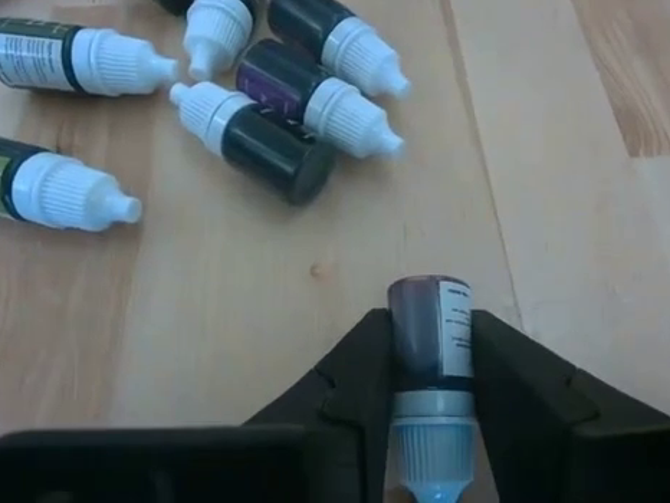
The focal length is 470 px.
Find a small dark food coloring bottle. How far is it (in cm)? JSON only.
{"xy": [240, 128], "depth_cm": 11.3}
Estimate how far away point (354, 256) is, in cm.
12.0
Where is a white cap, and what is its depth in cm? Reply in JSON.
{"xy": [358, 56], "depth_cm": 12.8}
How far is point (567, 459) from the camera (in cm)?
5.9
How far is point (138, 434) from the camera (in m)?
0.036
